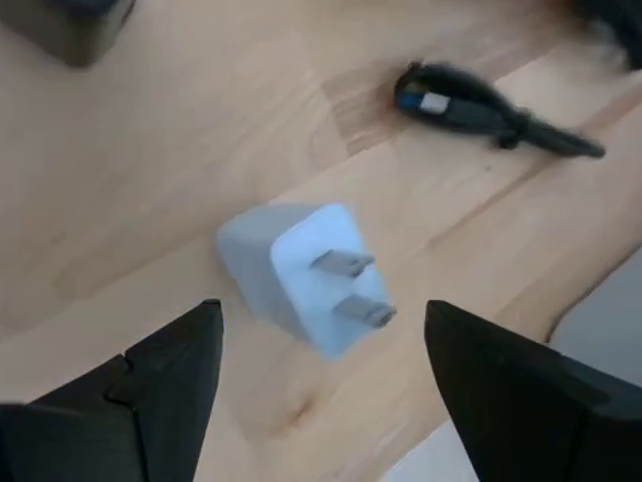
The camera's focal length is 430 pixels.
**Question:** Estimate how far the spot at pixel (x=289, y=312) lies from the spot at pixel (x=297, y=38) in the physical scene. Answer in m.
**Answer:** 0.090 m

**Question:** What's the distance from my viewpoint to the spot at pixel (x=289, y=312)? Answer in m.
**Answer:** 0.104 m

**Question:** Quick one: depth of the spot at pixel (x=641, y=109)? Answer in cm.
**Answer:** 24.5 cm

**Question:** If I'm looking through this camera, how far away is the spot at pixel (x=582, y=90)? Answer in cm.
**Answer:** 21.8 cm

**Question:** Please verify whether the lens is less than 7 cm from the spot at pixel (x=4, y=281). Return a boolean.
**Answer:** False

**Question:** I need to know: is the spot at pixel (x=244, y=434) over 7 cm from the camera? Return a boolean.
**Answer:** True

